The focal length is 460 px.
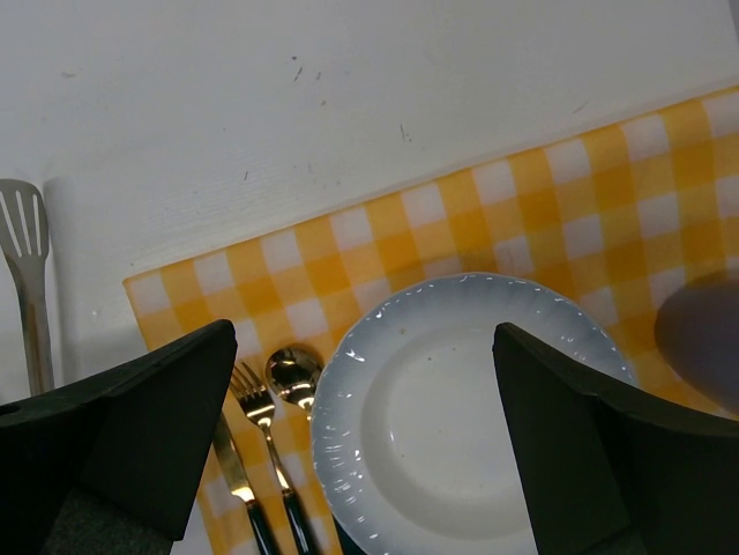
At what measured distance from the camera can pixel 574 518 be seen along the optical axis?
8.4 cm

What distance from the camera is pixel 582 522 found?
8.1cm

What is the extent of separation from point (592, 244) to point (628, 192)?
40 millimetres

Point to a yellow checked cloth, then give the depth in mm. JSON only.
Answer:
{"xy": [543, 220], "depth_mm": 298}

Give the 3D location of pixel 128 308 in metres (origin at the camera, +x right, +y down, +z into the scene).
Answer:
(-0.186, 0.025, 0.334)

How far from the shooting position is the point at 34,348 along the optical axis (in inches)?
12.94

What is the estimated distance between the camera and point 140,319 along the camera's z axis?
32.5cm

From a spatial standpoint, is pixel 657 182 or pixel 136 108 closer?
pixel 657 182

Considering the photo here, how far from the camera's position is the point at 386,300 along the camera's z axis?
284 millimetres

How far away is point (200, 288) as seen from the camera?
0.32 metres

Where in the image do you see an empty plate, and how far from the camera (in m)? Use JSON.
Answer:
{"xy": [462, 428], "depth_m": 0.316}

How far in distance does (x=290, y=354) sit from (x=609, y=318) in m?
0.22

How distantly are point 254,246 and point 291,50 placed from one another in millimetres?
141

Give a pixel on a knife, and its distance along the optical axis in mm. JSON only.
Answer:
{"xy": [231, 474], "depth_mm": 330}

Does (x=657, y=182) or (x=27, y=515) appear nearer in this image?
(x=27, y=515)

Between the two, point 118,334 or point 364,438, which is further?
point 118,334

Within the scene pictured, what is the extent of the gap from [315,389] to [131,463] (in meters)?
0.21

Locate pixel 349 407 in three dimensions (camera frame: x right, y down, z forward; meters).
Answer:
(-0.020, 0.087, 0.295)

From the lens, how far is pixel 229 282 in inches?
12.41

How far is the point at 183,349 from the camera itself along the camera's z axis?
116mm
